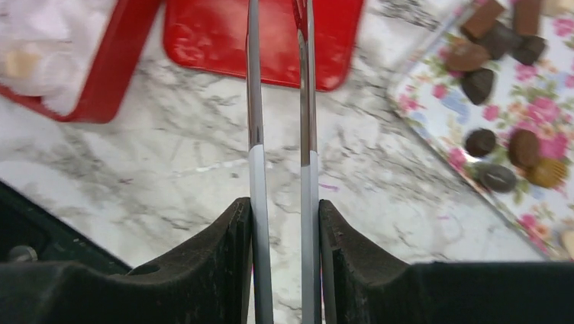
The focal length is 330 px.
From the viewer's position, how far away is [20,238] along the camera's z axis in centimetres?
36.0

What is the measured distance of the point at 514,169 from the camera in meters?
0.31

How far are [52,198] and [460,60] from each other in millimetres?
435

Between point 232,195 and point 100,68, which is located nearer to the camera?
point 100,68

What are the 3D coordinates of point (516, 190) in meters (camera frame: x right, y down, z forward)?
(0.226, 0.028, 0.316)

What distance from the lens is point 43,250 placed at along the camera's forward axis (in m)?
0.36

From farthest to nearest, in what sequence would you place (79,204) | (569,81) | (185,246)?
1. (79,204)
2. (569,81)
3. (185,246)

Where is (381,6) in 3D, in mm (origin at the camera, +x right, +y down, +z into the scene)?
(91, -150, 316)

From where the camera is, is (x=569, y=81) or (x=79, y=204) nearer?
(x=569, y=81)

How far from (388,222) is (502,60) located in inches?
7.47

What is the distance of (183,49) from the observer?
331mm

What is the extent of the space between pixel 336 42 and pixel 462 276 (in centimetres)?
31.3

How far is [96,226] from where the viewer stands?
1.171 ft

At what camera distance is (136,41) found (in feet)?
1.05

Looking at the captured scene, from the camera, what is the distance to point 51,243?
363 millimetres

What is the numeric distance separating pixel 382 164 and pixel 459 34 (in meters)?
0.14

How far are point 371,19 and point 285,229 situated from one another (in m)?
0.23

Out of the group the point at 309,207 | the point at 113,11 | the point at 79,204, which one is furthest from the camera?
the point at 79,204

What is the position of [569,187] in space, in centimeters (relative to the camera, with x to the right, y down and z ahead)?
(27.7, 2.5, 31.2)

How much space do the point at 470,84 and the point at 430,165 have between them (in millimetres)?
84

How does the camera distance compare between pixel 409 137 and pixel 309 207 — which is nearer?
pixel 309 207

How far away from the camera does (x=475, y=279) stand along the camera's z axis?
3.2cm

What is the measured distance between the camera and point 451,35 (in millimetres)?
309
